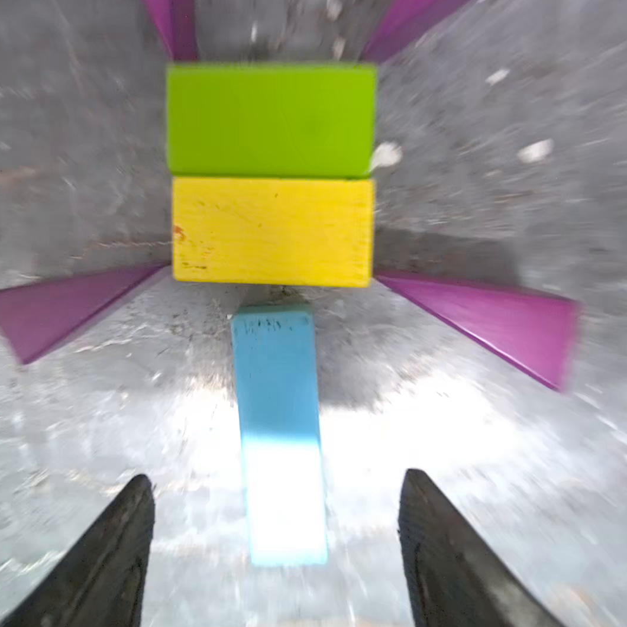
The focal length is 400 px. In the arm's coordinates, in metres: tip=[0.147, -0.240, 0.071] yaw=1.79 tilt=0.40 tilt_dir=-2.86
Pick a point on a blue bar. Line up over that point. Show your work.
Blue bar: pixel (280, 429)
Where the gripper would land: (278, 421)
Gap right in the picture ≈ 0.001 m
Gap up in the picture ≈ -0.002 m
Picture right, in the arm's axes = (cos(yaw), sin(yaw)) = (cos(1.79), sin(1.79)) = (-0.217, 0.976)
Picture up, in the arm's axes = (-sin(yaw), cos(yaw)) = (-0.976, -0.217)
Move = gap right × picture right + gap up × picture up = 0.001 × (-0.217, 0.976) + (-0.002) × (-0.976, -0.217) = (0.002, 0.001) m
New position = tip + move = (0.147, -0.240) + (0.002, 0.001) = (0.149, -0.239) m
Distance to move = √(0.002² + 0.001²) = 0.002 m
Lined up already (within 0.02 m)? 0.002 < 0.02, so yes
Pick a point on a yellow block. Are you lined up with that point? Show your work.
Yellow block: pixel (270, 229)
Where the gripper would land: (278, 421)
Gap right in the picture ≈ -0.002 m
Gap up in the picture ≈ 0.063 m
Picture right, in the arm's axes = (cos(yaw), sin(yaw)) = (cos(1.79), sin(1.79)) = (-0.217, 0.976)
Picture up, in the arm's axes = (-sin(yaw), cos(yaw)) = (-0.976, -0.217)
Move = gap right × picture right + gap up × picture up = -0.002 × (-0.217, 0.976) + 0.063 × (-0.976, -0.217) = (-0.061, -0.016) m
New position = tip + move = (0.147, -0.240) + (-0.061, -0.016) = (0.086, -0.256) m
Distance to move = √((-0.061)² + (-0.016)²) = 0.063 m
Lined up (within 0.02 m)? 0.063 ≥ 0.02, so no
